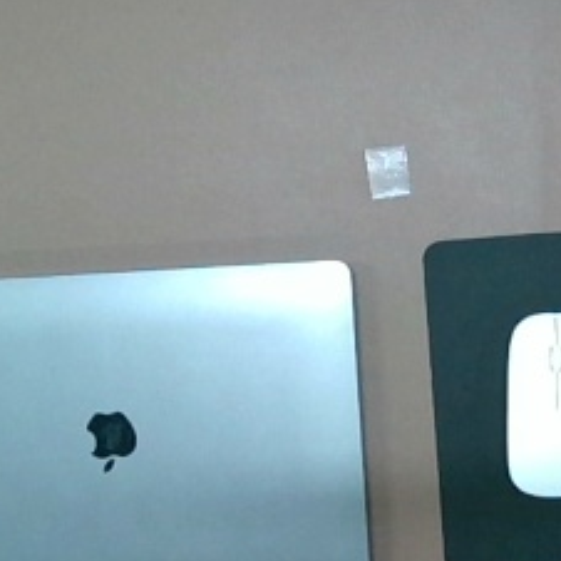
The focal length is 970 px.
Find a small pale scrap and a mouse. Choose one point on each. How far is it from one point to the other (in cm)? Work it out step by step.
Small pale scrap: at (383, 160), depth ≈ 57.9 cm
Mouse: at (554, 346), depth ≈ 59.0 cm
Difference across the image ≈ 15.3 cm
Depth difference = 59.0 - 57.9 = 1.1 cm
Straight-line distance = sqrt(difference across the image^2 + depth difference^2) = sqrt(15.3^2 + 1.1^2) = 15.3 cm
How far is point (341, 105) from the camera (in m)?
0.576
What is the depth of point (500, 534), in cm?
60.6
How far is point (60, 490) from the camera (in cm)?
60.4
